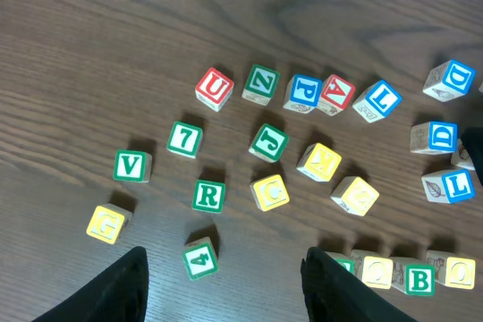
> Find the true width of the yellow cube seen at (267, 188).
1.2 inches
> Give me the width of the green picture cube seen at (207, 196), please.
1.2 inches
